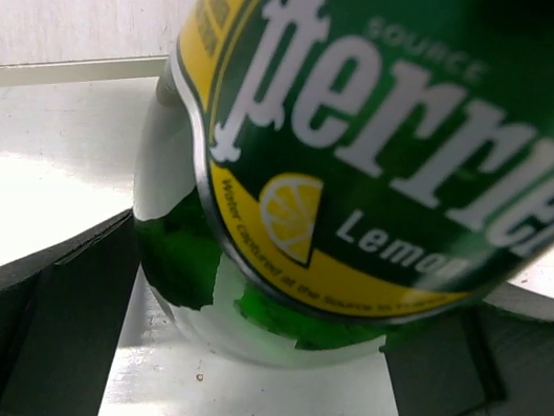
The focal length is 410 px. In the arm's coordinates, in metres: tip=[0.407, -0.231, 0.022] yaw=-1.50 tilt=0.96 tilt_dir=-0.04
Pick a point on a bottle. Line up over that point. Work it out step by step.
Bottle: pixel (376, 127)
Where the gripper would land: (252, 221)
Gap right in the picture ≈ 0.005 m
Gap up in the picture ≈ 0.017 m
Picture right, in the arm's axes = (cos(yaw), sin(yaw)) = (cos(-1.50), sin(-1.50)) = (0.071, -0.997)
Picture up, in the arm's axes = (-sin(yaw), cos(yaw)) = (0.997, 0.071)
Move = gap right × picture right + gap up × picture up = 0.005 × (0.071, -0.997) + 0.017 × (0.997, 0.071) = (0.017, -0.004) m
Target = tip + move = (0.407, -0.231) + (0.017, -0.004) = (0.424, -0.235) m
Distance to move = √(0.017² + (-0.004)²) = 0.017 m
Already lined up (within 0.02 m)? 0.017 < 0.02, so yes
